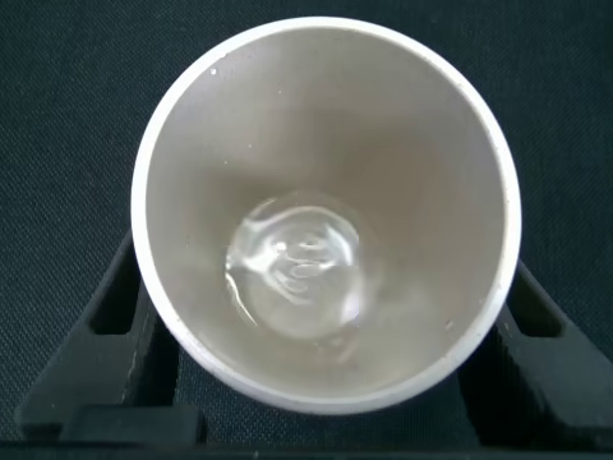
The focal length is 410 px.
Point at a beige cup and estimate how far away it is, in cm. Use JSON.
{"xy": [405, 152], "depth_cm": 10.1}
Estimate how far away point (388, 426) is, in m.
0.163
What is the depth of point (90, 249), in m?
0.178
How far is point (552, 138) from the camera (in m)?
0.192
